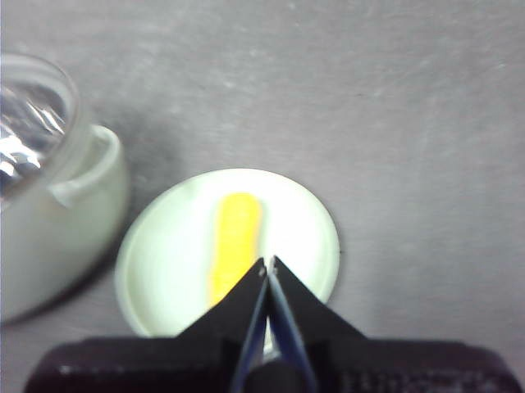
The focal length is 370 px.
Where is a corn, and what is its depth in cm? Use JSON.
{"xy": [234, 241], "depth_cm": 33.6}
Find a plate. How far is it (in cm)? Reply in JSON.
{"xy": [165, 262], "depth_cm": 36.7}
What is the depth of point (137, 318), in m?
0.315
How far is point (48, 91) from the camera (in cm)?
37.5
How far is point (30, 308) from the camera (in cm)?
31.8
